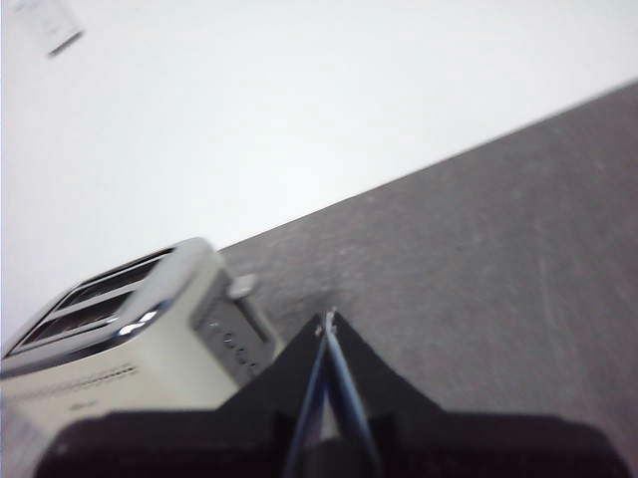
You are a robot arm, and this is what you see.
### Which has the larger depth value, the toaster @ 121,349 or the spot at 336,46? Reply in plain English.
In this photo, of the toaster @ 121,349 and the spot at 336,46, the more distant one is the spot at 336,46.

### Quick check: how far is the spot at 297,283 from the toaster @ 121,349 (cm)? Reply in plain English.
The distance separating the spot at 297,283 and the toaster @ 121,349 is roughly 33.7cm.

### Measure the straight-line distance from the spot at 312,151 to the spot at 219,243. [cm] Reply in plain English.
The spot at 312,151 and the spot at 219,243 are 29.6cm apart.

